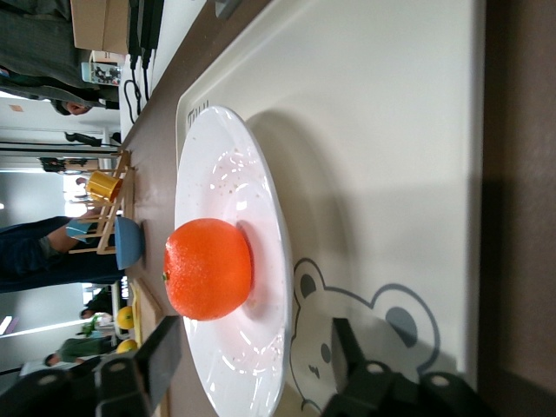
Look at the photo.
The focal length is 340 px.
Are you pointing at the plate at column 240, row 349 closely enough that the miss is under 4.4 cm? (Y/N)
N

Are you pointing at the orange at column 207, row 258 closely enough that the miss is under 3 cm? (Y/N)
N

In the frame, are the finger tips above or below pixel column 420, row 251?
below

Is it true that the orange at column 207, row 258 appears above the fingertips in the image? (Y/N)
Y

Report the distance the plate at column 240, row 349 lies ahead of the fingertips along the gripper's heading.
9.2 cm

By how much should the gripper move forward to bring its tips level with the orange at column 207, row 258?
6.8 cm

